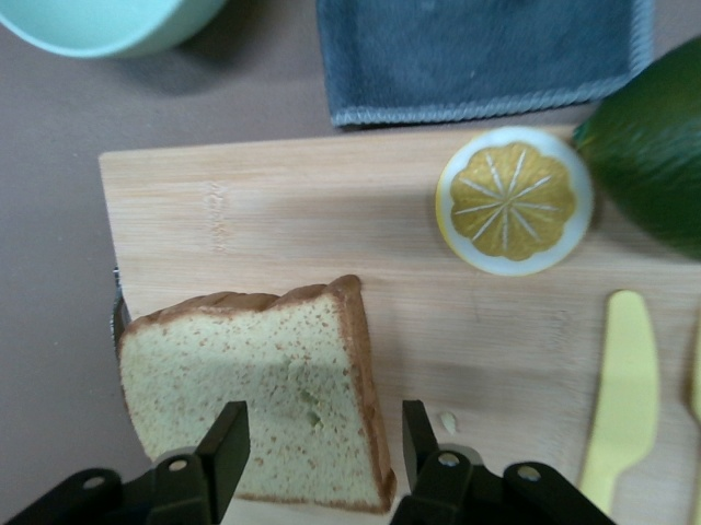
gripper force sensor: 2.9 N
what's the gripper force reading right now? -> 2.9 N
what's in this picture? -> a black gripper is over a wooden board with a slice of bread, a lemon half and a yellow knife on it, with a dark green avocado-like thing, a blue cloth and a light teal bowl around it.
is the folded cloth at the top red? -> no, it's blue
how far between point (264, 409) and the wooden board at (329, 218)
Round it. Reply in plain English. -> Taking depth into account, point (264, 409) and the wooden board at (329, 218) are 0.10m apart.
